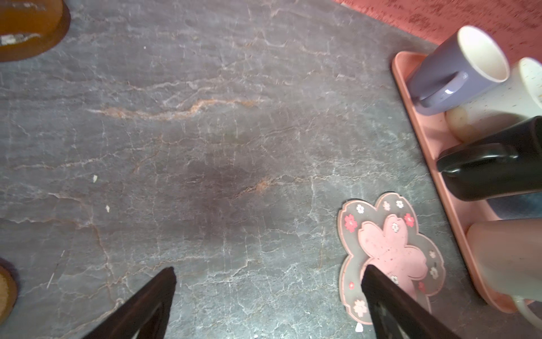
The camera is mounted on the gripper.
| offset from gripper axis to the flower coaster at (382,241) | Right 137 mm and down 87 mm. |
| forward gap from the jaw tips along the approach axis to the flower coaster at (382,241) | 102 mm. |
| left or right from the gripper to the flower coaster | Right. |
